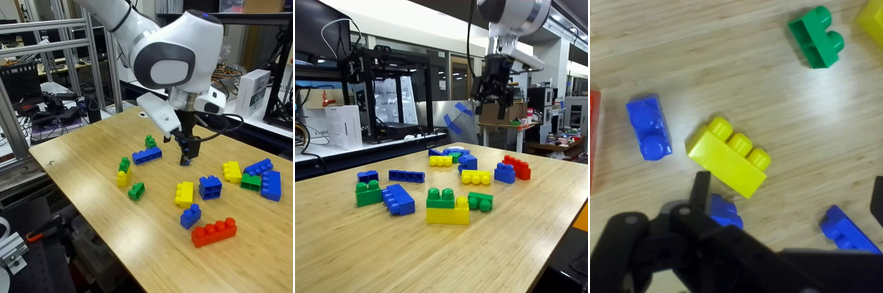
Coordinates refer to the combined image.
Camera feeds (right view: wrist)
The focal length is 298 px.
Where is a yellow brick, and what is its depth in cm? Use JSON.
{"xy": [727, 160], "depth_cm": 35.5}
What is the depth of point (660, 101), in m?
0.35
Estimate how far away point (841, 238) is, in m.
0.44
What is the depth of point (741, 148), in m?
0.36
